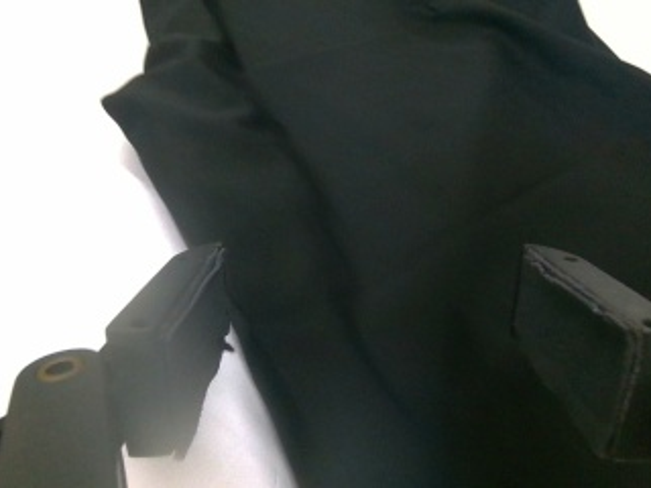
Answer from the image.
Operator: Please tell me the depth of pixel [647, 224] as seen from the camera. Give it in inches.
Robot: 5.8 in
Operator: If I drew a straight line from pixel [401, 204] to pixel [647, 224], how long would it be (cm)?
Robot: 8.3 cm
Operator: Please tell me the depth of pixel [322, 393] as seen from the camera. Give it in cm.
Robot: 10.7 cm
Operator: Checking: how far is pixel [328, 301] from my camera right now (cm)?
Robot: 12.8 cm
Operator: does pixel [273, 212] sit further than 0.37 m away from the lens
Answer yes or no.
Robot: no
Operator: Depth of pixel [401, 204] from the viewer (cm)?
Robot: 15.5 cm
